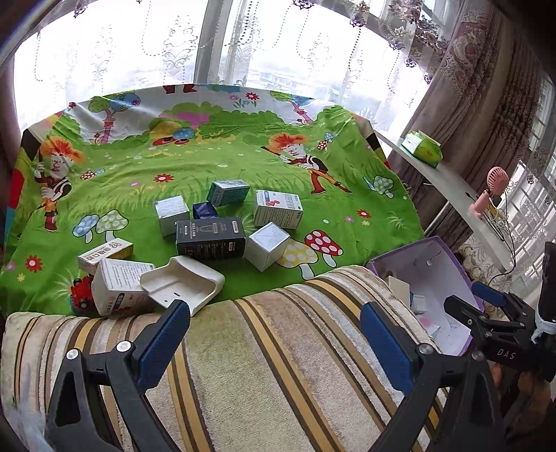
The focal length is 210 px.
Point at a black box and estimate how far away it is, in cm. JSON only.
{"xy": [207, 237], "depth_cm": 24.0}
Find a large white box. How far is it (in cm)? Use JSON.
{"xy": [116, 289], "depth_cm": 14.2}
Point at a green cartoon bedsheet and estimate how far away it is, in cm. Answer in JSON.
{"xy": [114, 154], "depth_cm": 37.8}
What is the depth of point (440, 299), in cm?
43.2
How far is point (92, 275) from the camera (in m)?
0.173
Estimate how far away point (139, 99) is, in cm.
42.5
